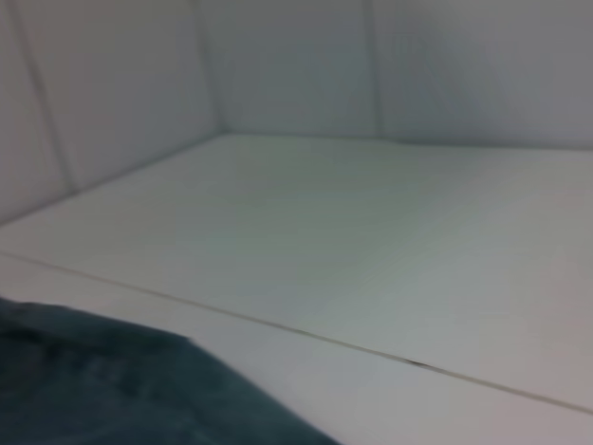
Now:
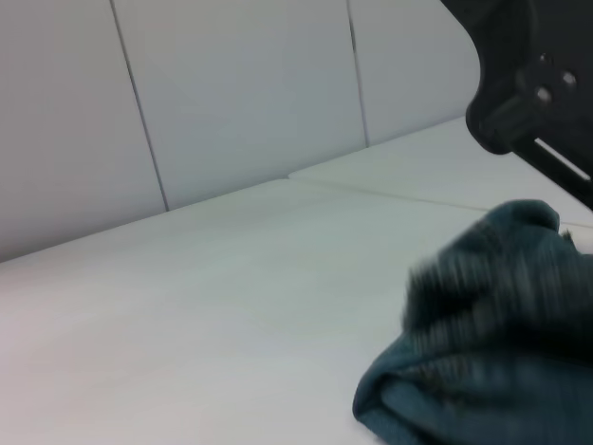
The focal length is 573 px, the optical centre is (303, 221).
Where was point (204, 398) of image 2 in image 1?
out of view
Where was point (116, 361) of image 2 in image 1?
out of view
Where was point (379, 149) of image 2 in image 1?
[89, 199]
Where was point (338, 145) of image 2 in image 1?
[38, 199]
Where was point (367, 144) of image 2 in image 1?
[76, 193]
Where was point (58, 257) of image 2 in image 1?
out of view
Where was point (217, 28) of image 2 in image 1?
out of view
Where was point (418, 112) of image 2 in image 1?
[133, 154]
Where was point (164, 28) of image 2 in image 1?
out of view
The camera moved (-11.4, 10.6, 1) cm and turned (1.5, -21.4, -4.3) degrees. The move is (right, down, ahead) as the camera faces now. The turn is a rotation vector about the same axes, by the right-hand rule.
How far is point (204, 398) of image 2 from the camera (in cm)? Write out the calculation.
In image 1: out of view, so can't triangulate
Depth by eye ≈ 36.2 cm
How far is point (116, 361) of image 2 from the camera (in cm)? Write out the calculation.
In image 1: out of view, so can't triangulate
Depth by eye ≈ 43.2 cm
